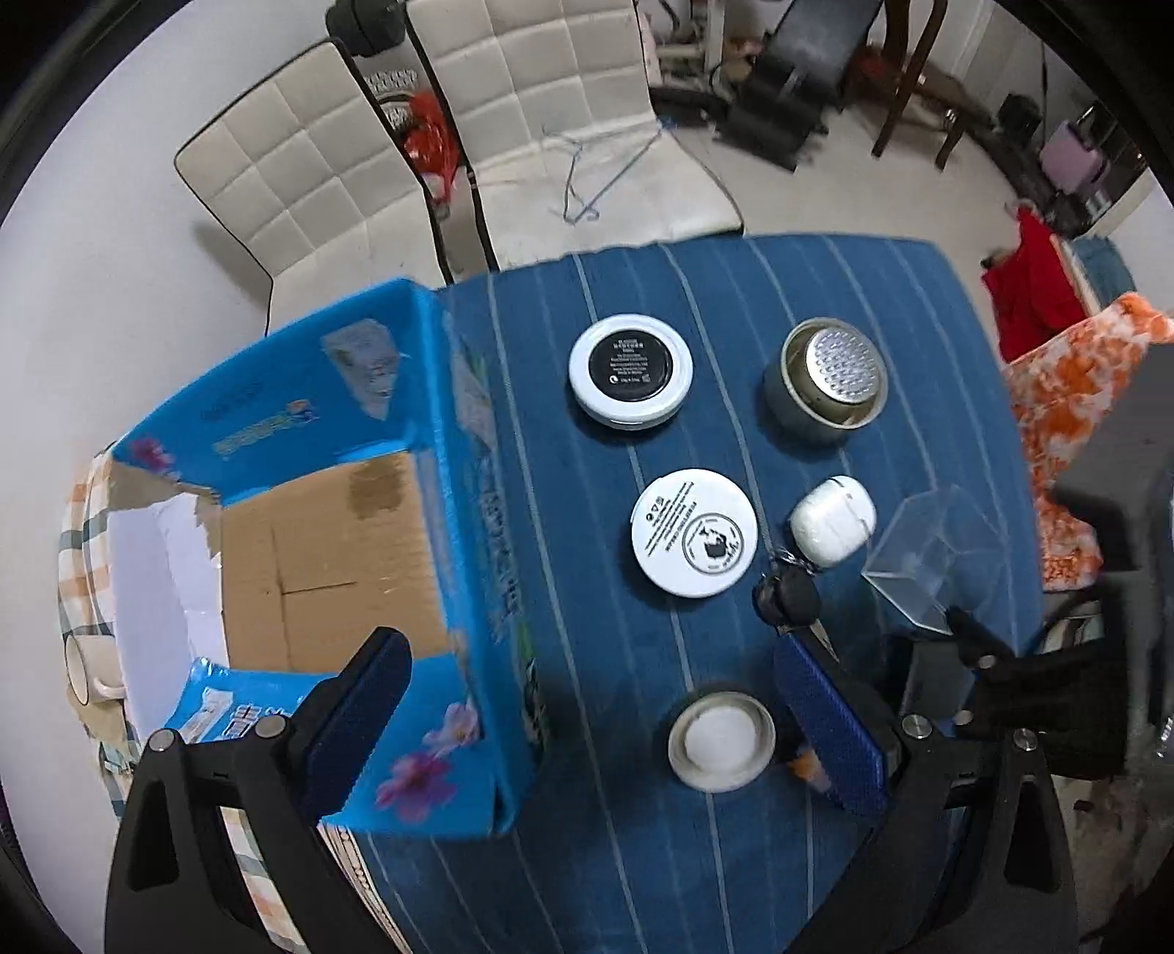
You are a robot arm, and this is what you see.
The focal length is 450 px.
If the robot picked up the blue cardboard box at x=469, y=557, would it need to carry it left or right to reach the keys?
right
What camera-frame translation would place the white earbud case at x=833, y=519 exactly where the white round case at x=694, y=531 is (left/right, up/down, forward/back)? Measure in cm. Use signs: + is right and up and forward.
[-8.5, -0.5, -0.6]
Which way does the metal tin at x=827, y=382 need to move, left or right, to be horizontally centred in the photo?
left
For the white earbud case at x=833, y=519 to end up at the black-topped round case at x=630, y=380, does it shift right or left?
left
